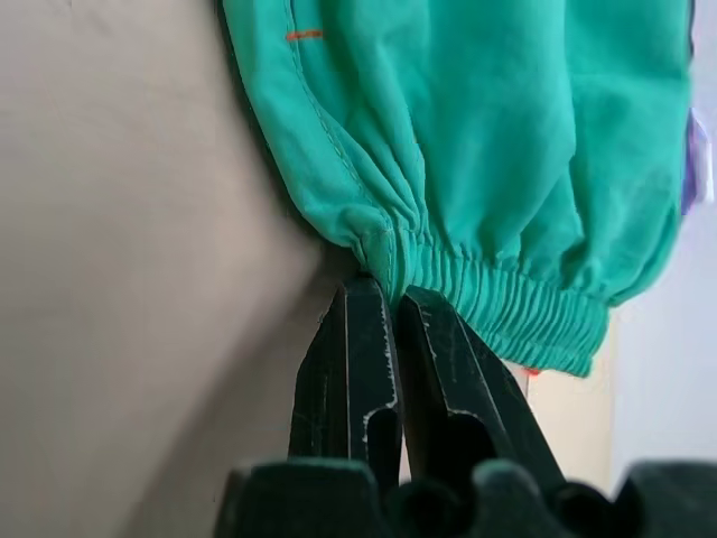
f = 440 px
Input: How far into the scene is the waistband at (492, 296), counting from the camera?
Output: 0.108 m
Input: What depth does the camera see point (159, 268) at?
Output: 0.077 m
Input: What's the depth of point (198, 249) in this frame?
Output: 0.083 m
